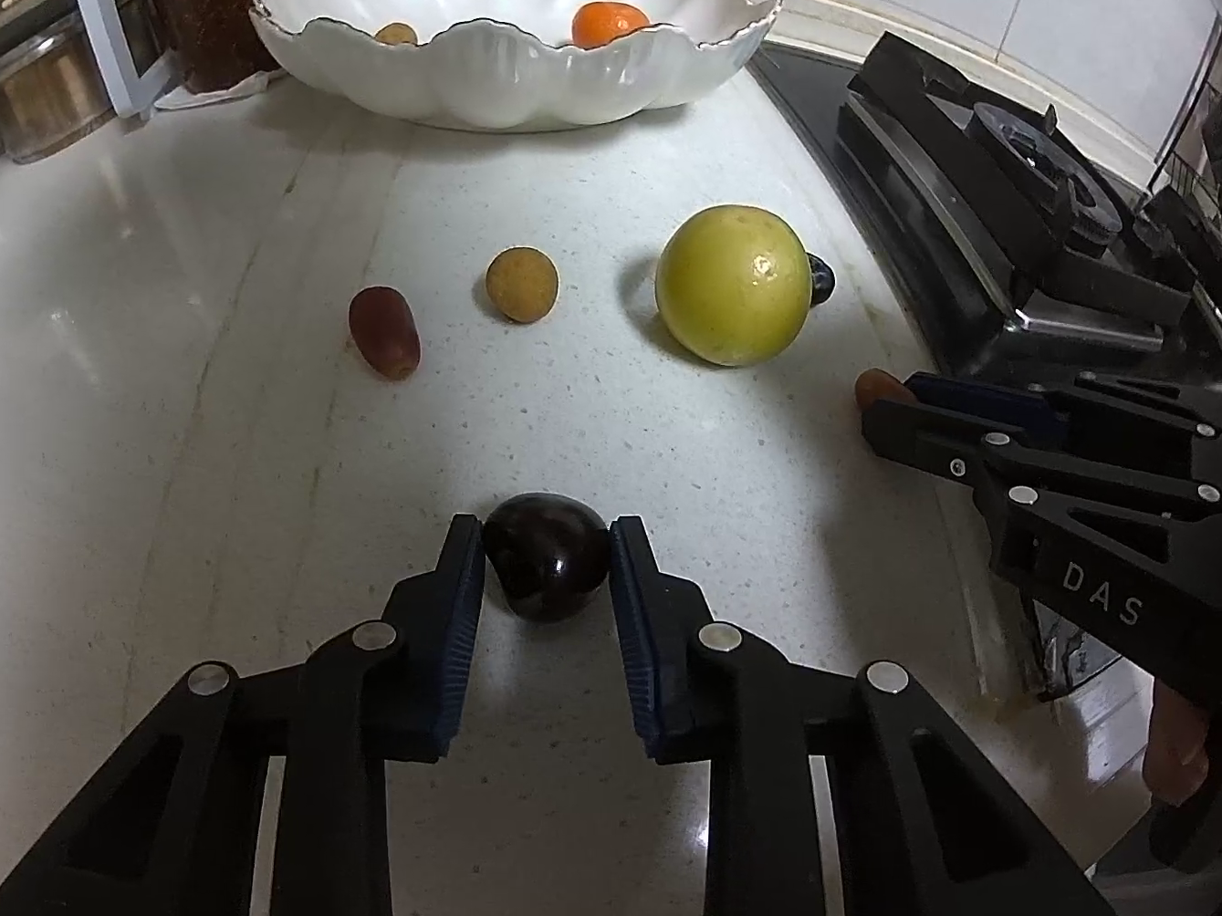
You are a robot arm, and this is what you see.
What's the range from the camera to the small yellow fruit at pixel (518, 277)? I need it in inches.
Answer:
6.5in
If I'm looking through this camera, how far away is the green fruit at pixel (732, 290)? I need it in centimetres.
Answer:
14.3cm
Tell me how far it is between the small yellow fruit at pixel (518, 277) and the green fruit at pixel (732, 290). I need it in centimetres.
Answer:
6.2cm
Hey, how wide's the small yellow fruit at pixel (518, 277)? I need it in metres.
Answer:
0.023m
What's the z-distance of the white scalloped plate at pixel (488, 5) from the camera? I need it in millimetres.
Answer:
331mm
